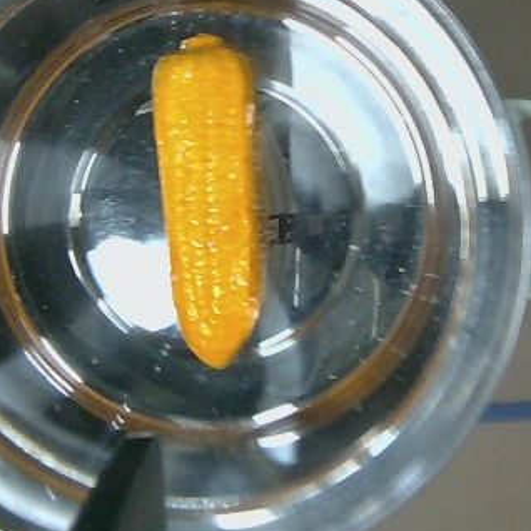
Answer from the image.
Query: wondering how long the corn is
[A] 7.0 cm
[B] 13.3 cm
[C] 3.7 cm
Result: B
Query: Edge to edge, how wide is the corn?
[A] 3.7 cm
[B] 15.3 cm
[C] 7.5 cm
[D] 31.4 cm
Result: A
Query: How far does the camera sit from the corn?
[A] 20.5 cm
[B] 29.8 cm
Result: B
